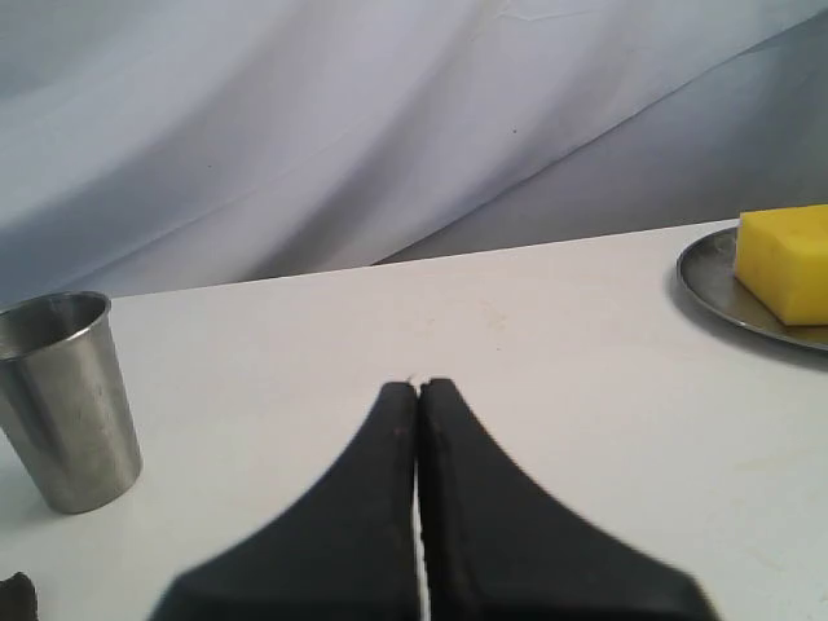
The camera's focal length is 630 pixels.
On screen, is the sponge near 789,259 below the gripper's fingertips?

no

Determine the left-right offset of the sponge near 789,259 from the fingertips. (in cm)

right by 27.4

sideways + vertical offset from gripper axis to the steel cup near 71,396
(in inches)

left by 7.6 and down by 4.5

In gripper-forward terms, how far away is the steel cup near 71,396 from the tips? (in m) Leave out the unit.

0.214

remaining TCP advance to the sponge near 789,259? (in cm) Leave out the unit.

34.5

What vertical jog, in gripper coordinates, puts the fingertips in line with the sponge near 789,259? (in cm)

down by 7.8

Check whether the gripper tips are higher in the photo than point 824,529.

yes

